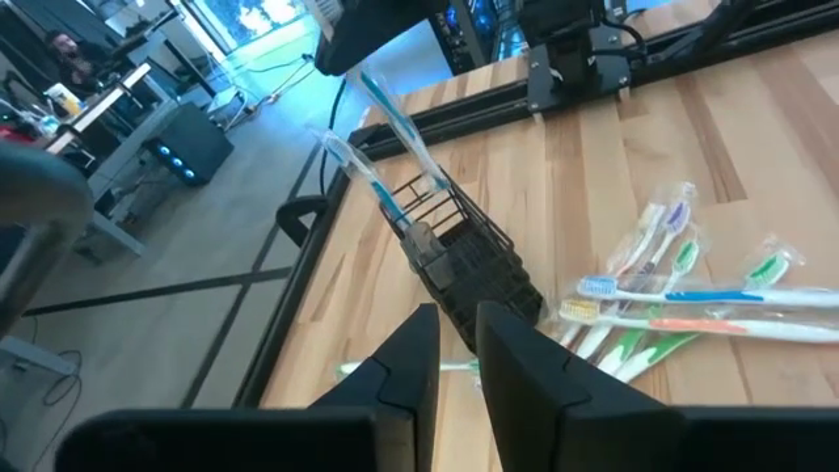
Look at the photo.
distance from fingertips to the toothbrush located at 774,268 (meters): 0.32
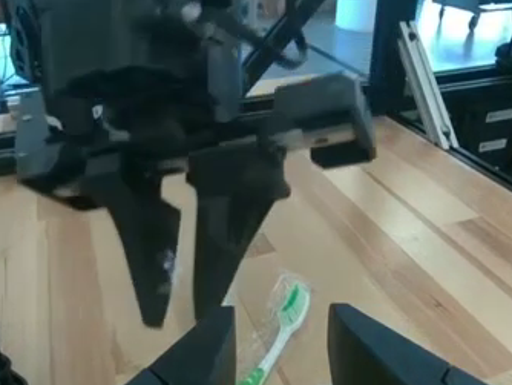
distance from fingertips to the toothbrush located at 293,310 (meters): 0.22
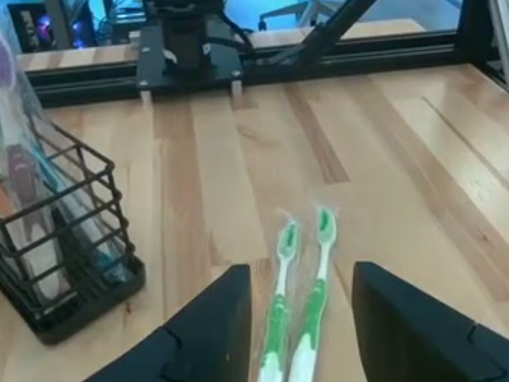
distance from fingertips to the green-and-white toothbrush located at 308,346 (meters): 0.19
